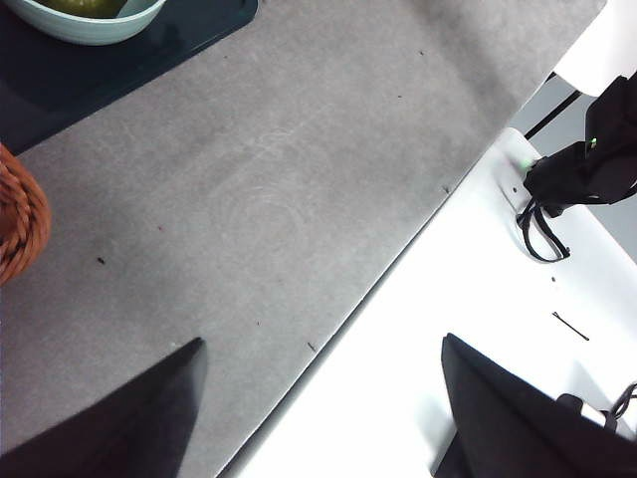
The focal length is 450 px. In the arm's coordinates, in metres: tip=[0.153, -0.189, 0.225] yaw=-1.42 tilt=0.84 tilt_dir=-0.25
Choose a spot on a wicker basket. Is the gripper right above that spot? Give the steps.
Wicker basket: at (25, 213)
Going straight down, the gripper lands at: (201, 395)
Offset right in the picture ≈ -0.108 m
Offset up in the picture ≈ 0.081 m
Picture right, in the arm's axes = (cos(yaw), sin(yaw)) = (cos(-1.42), sin(-1.42)) = (0.150, -0.989)
Picture up, in the arm's axes = (-sin(yaw), cos(yaw)) = (0.989, 0.150)
Move = offset right × picture right + offset up × picture up = -0.108 × (0.150, -0.989) + 0.081 × (0.989, 0.150) = (0.064, 0.119) m
Goal = tip + move = (0.153, -0.189) + (0.064, 0.119) = (0.217, -0.070) m
Length of the move = √(0.064² + 0.119²) = 0.135 m
Lined up (within 0.02 m)? 0.135 ≥ 0.02, so no
